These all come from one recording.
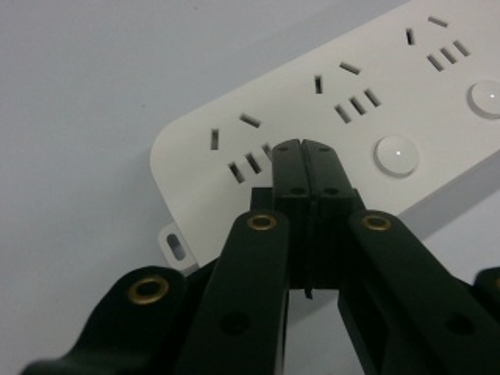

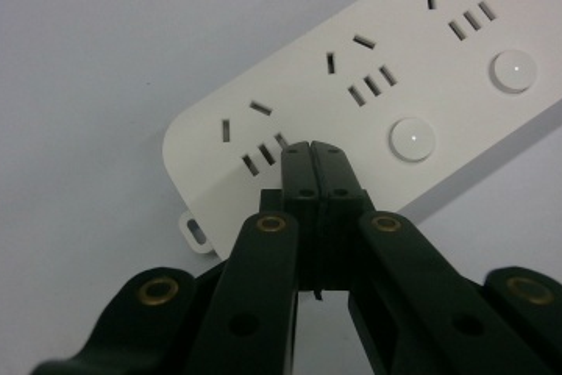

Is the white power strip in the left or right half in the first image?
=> right
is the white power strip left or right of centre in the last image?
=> right
